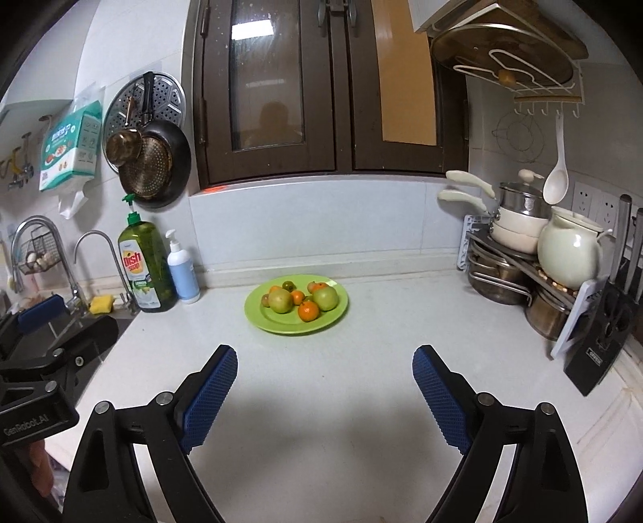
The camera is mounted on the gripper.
what depth is point (360, 406) at
In mm, please.
308 millimeters
I want to know how far the green dish soap bottle at (146, 270) is from the camera. In mm, please.
461 millimeters
For my depth test, please say which of point (445, 469) and the white pump bottle at (182, 273) is the farther object.
the white pump bottle at (182, 273)
From the camera's point of view, which is nearer: point (282, 406) or point (330, 204)?
point (282, 406)
In this picture, how far from the camera is point (330, 299)? In mm, please.
481 millimeters
Let me know the depth of point (486, 231). In mm, please.
546 millimeters
Estimate depth: point (162, 300). In mm, please.
509 millimeters
How far is the green dish soap bottle at (146, 270) away from the white pump bottle at (182, 273)? In mm, please.
92 millimeters
